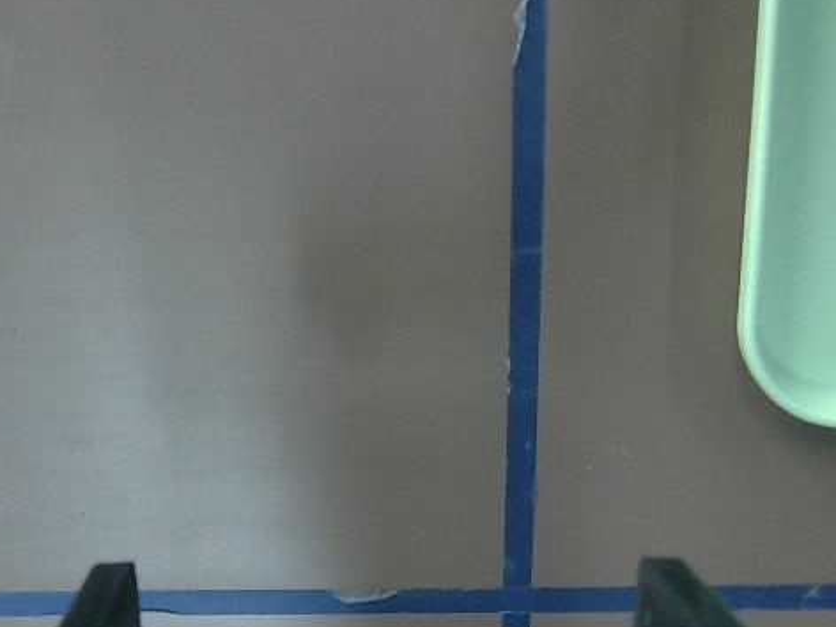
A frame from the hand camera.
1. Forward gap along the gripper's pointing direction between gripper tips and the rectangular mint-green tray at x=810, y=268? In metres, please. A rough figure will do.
0.11 metres.
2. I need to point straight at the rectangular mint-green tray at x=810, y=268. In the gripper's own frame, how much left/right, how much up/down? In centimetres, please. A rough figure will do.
Right by 13 centimetres / up by 5 centimetres.
